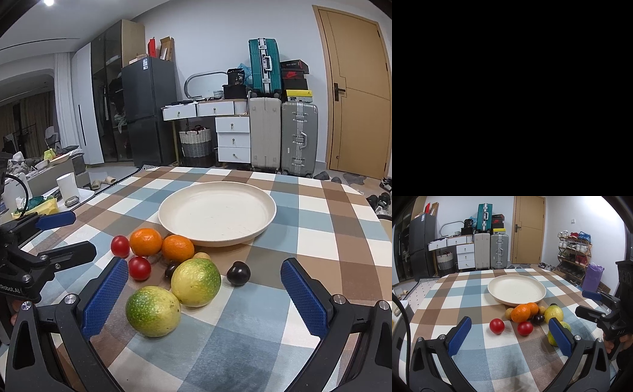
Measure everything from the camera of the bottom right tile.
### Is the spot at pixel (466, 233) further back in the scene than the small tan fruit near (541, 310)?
yes

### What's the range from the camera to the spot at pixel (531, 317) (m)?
0.253 meters

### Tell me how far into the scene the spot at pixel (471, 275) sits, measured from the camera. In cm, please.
51.2 centimeters

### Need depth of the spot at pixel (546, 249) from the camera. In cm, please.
255.3 centimeters

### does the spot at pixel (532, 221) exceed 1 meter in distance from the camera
yes

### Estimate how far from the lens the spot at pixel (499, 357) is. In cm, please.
15.7 centimeters

